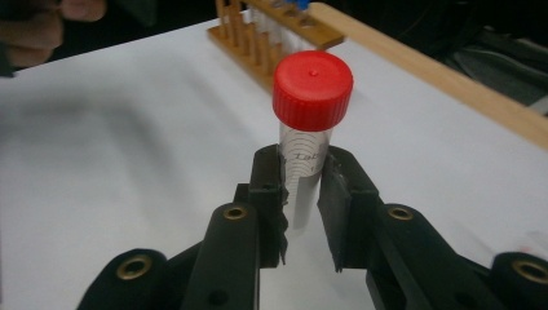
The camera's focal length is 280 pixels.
Seen from the camera, the cap located at <313, 74> lies at a depth of 6.3 cm.
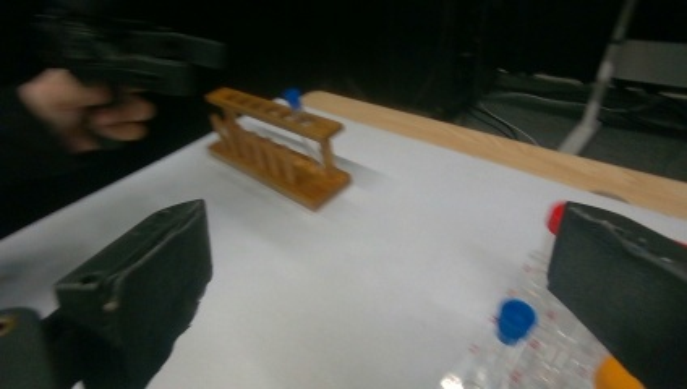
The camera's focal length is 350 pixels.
Seen from the camera, the blue cap located at <516, 315> lies at a depth of 16.3 cm.
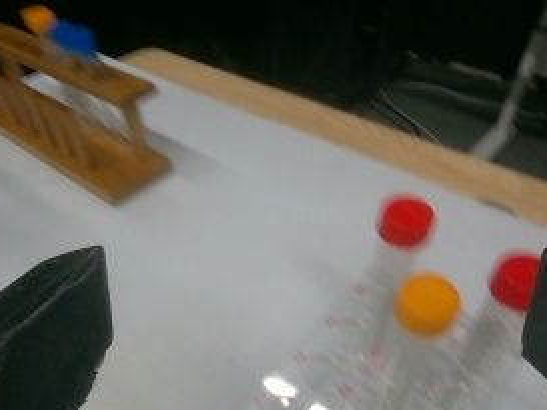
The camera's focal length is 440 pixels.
Seen from the camera, the cap located at <427, 309> lies at a depth of 14.3 cm.
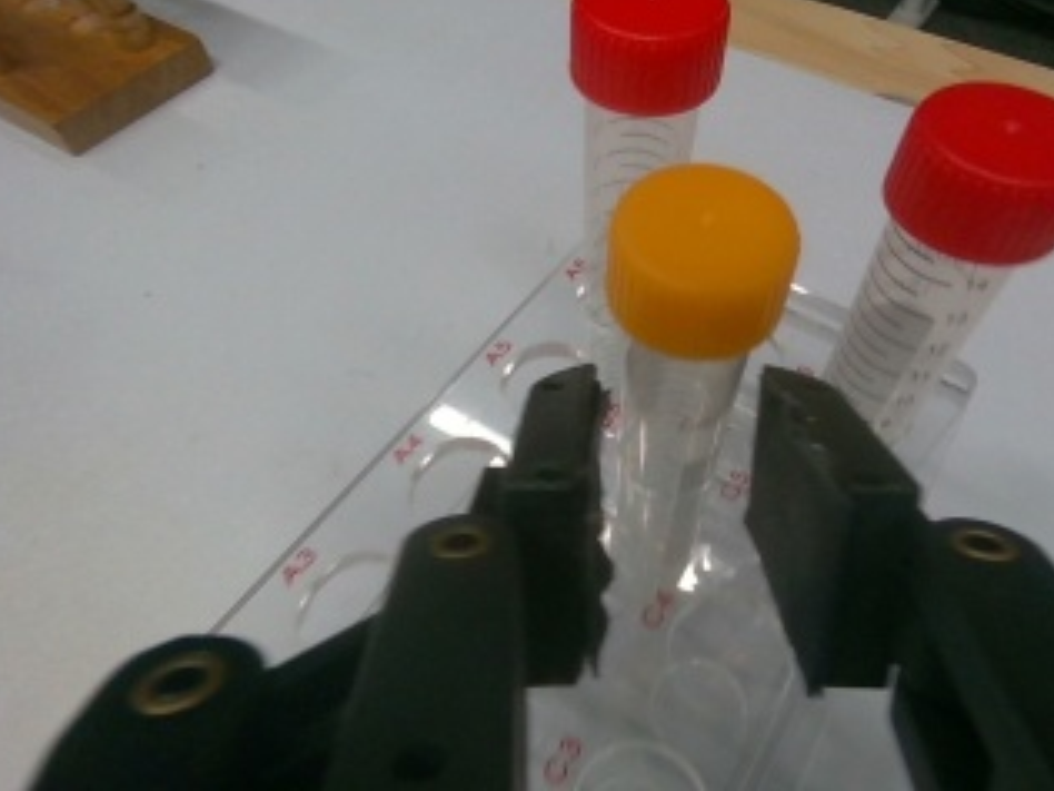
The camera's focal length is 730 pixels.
Seen from the camera, the cap located at <702, 238> lies at a depth of 6.3 cm.
